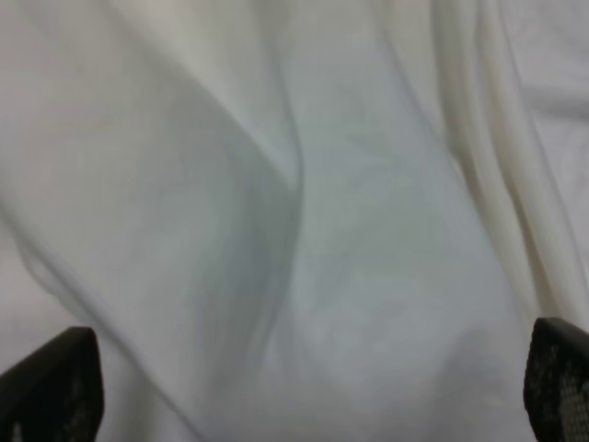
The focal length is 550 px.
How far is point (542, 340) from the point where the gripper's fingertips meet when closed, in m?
0.047

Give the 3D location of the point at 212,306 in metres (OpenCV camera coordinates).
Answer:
(-0.024, 0.024, 0.165)

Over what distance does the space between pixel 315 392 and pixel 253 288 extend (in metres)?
0.040

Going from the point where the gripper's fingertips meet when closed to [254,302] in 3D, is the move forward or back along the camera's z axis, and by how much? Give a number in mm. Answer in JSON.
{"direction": "forward", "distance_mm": 51}

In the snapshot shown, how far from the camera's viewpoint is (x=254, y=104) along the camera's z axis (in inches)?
6.42

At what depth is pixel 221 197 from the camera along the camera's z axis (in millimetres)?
164

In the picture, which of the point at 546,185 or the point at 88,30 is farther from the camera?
the point at 546,185

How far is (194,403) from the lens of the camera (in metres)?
0.166

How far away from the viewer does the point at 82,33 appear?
0.488ft

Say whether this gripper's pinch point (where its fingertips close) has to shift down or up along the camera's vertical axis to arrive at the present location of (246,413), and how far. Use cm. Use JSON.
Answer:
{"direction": "down", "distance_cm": 2.8}

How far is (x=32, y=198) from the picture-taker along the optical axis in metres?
0.151

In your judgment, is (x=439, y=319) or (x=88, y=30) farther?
(x=439, y=319)

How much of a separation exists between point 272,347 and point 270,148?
62 millimetres

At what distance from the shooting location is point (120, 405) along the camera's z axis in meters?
0.164

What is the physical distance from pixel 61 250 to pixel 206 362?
0.052 metres

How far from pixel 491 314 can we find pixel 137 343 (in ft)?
0.390

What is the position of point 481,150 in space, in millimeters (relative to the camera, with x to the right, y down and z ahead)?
(63, -25, 185)

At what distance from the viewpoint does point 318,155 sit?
0.170 meters

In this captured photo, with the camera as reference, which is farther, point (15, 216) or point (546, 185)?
point (546, 185)

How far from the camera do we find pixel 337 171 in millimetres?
173

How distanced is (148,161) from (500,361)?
0.138 m

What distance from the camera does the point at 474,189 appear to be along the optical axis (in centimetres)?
18.6

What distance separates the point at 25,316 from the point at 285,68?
102 millimetres

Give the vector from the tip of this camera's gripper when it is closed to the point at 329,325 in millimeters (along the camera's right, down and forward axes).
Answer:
(7, 2, 59)

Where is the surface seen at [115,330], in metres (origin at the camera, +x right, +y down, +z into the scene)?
(-0.050, 0.030, 0.158)
